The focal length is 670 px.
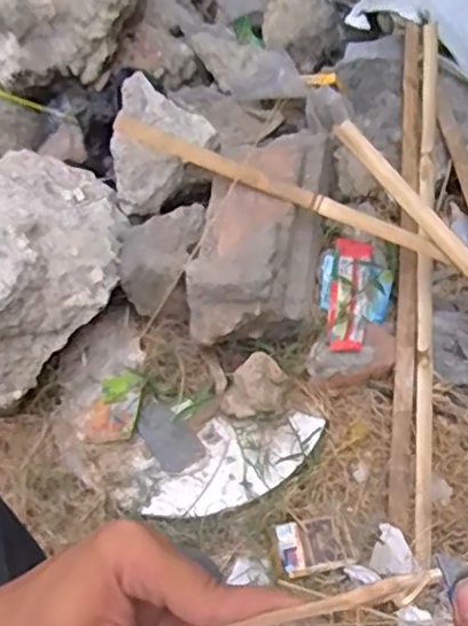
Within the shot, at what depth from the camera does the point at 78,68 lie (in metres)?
1.139

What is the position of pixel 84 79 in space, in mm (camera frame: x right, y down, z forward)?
(-213, -339, 1148)

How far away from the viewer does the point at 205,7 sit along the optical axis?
1.376 m

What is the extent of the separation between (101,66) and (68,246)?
33.3 centimetres

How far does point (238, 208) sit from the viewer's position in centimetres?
94.9

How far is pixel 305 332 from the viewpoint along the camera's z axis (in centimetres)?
96.1

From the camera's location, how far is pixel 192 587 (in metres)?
0.277

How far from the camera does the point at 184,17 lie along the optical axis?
1325 millimetres

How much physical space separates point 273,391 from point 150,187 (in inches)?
13.54

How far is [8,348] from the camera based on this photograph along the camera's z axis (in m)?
0.862

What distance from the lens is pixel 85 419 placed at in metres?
0.956

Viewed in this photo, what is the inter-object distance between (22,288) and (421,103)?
0.666 m

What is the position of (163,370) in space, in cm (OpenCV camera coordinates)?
(-9.4, 8.8, 97.8)

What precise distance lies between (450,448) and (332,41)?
772 mm

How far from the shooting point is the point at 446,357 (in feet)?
3.057

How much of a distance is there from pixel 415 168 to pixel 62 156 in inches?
21.09

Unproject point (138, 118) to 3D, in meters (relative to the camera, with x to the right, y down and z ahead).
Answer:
(-0.125, -0.265, 1.057)
